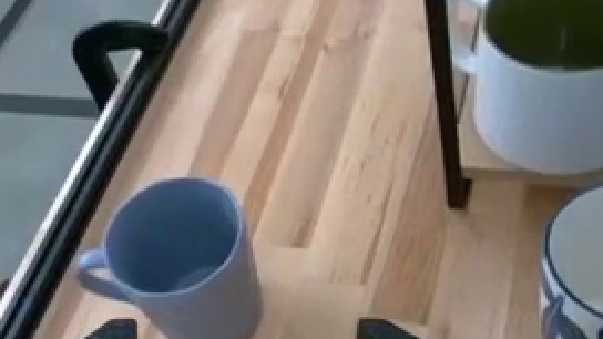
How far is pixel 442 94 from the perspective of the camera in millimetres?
443

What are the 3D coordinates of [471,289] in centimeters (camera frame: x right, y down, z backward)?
(10.7, 7.8, -48.0)

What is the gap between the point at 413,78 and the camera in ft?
2.02

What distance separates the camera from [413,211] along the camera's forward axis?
20.76 inches

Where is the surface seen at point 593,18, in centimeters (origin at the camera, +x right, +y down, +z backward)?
(17.0, -8.8, -46.4)

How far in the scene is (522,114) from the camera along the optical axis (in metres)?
0.44

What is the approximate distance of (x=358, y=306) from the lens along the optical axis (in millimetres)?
485

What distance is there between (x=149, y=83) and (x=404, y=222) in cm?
28.1

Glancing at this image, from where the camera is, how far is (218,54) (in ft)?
2.24

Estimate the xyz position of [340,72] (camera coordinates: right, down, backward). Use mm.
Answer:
(30, -82, -636)

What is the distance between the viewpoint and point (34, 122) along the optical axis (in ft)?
6.62

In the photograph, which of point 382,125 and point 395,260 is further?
point 382,125

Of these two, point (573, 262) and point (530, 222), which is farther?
point (530, 222)

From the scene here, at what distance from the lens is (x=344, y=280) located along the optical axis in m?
0.50

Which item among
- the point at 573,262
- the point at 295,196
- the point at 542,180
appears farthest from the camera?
the point at 295,196

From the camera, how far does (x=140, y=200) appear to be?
448 millimetres

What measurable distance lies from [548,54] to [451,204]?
115 mm

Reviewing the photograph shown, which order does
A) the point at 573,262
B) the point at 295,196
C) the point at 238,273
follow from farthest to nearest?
1. the point at 295,196
2. the point at 238,273
3. the point at 573,262

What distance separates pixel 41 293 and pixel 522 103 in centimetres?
35.9

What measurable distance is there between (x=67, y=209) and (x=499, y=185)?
0.33 m

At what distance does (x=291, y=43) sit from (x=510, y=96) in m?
0.28

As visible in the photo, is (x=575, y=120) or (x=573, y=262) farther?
(x=575, y=120)

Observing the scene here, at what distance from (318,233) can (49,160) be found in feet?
5.07
